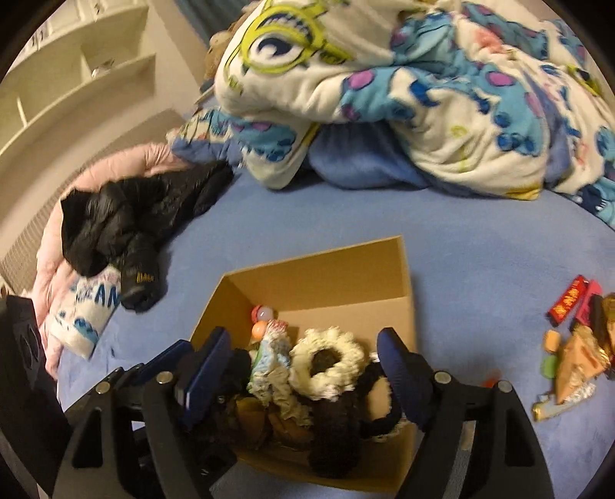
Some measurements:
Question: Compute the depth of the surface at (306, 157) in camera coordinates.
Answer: 45.4 centimeters

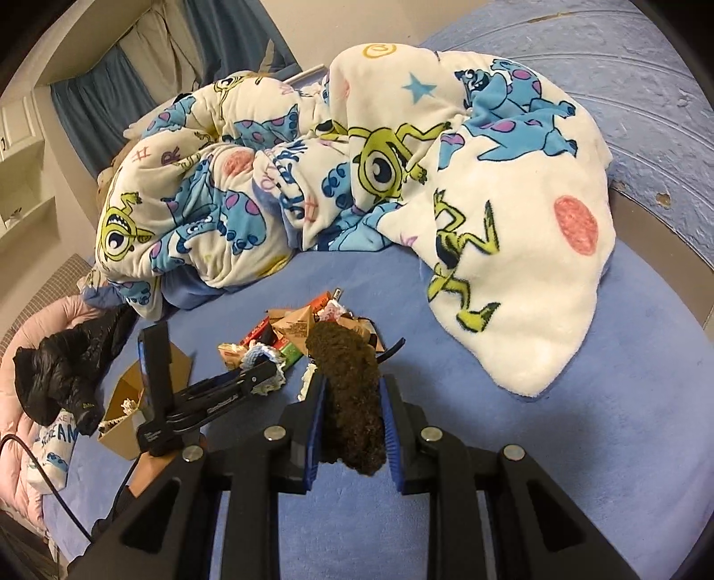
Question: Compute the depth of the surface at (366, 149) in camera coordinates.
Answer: 41.9 centimeters

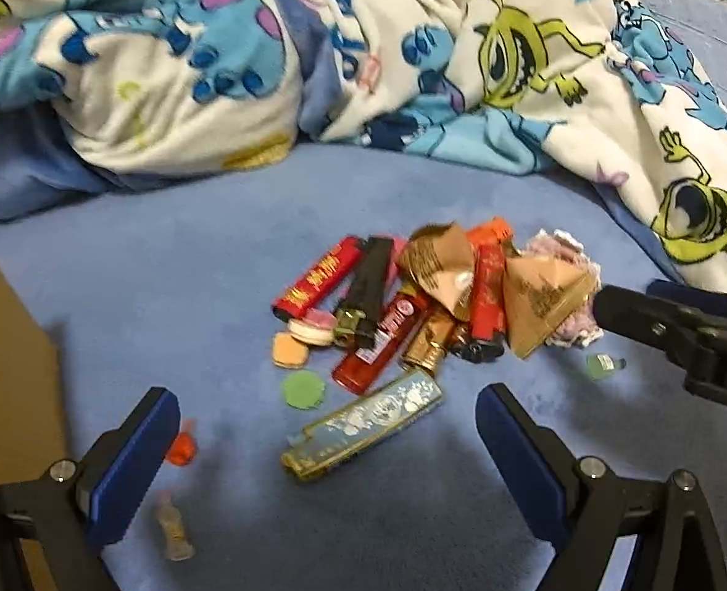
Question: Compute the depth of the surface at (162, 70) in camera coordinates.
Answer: 25.3 centimeters

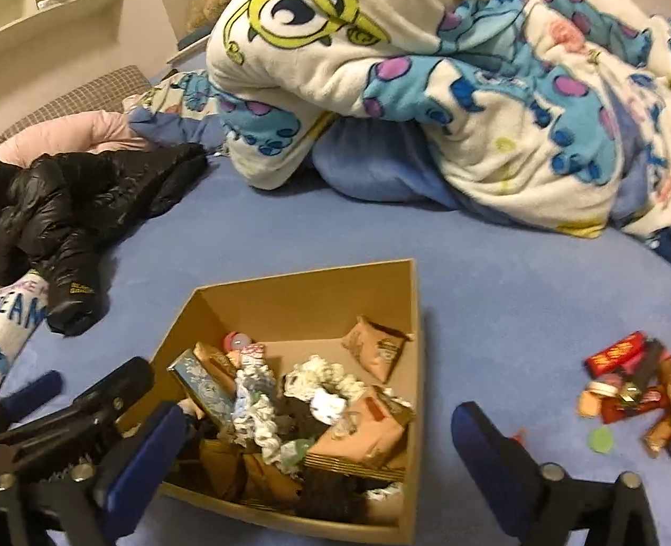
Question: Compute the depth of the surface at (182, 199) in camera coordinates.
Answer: 77.6 centimeters

